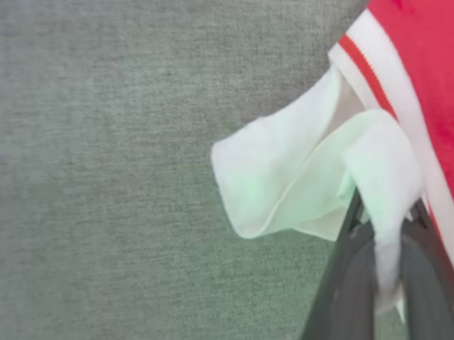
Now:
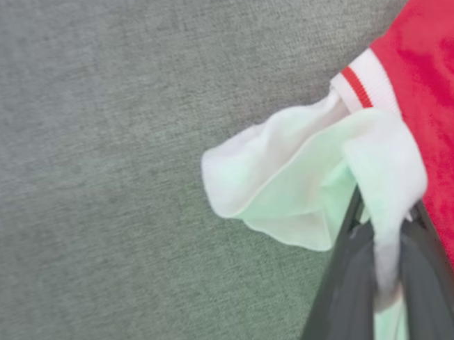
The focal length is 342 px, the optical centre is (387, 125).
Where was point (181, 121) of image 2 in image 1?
out of view
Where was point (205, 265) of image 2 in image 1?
[273, 104]
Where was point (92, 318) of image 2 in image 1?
[139, 133]
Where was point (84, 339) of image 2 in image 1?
[124, 155]
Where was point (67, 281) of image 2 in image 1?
[120, 87]
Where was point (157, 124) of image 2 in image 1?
out of view
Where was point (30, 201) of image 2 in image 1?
out of view
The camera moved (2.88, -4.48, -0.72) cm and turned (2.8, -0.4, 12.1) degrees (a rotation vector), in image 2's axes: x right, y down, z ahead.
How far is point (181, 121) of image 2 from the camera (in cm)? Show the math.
In image 1: out of view, so can't triangulate
Depth by eye ≈ 12.3 cm
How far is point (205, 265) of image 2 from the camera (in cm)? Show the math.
In image 1: (273, 104)
Lens distortion: small
Without the rotation = (273, 104) rotated by (-2.8, 0.4, -12.1) degrees = (276, 145)
Parallax in y = 145 − 265 = -120 px
Pixels from centre = 145 − 125 = 20 px
Depth = (focal length × move down − pixels from centre × move ahead) ÷ parallax = (342 × (-4.48) − 20 × (-0.72)) ÷ (-120) = (-1532.16 − (-14.4)) ÷ (-120) = -1517.76 ÷ (-120) = 12.6 cm
